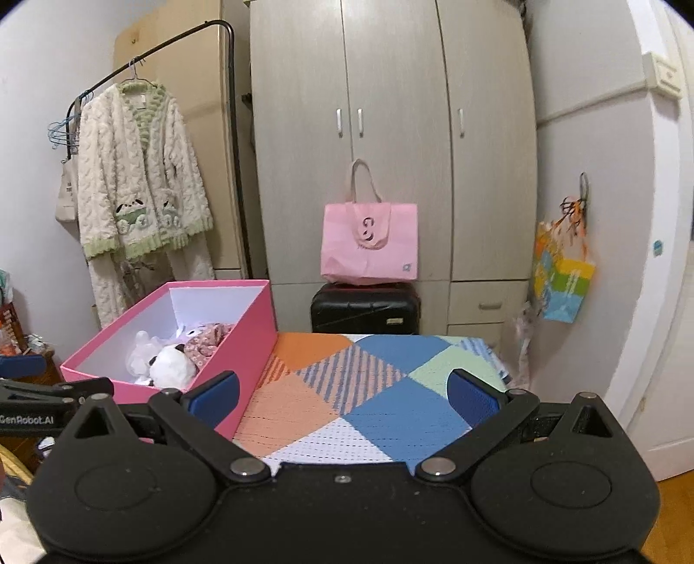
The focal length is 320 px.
<question>Let me know the depth of the quilt located at (391, 417).
[A] 21.0 centimetres
[B] 37.2 centimetres</question>
<answer>[B]</answer>
<question>Is the point at (127, 97) further away from the camera than the point at (373, 418)?
[A] Yes
[B] No</question>
<answer>[A]</answer>
<question>From this vantage point, how far off is the point at (516, 162)?
[A] 99.3 centimetres
[B] 215.1 centimetres</question>
<answer>[A]</answer>
<question>Of the point at (292, 219) and the point at (455, 135), which sits deeper in the scene?
[A] the point at (292, 219)
[B] the point at (455, 135)</question>
<answer>[A]</answer>
<question>Guess how far the point at (118, 103) is from the lens.
[A] 75.3 centimetres
[B] 45.1 centimetres
[C] 125.6 centimetres
[D] 209.5 centimetres</question>
<answer>[A]</answer>
<question>Quick one: depth of the point at (284, 212)?
[A] 115.6 centimetres
[B] 202.8 centimetres
[C] 65.9 centimetres
[D] 355.8 centimetres</question>
<answer>[A]</answer>
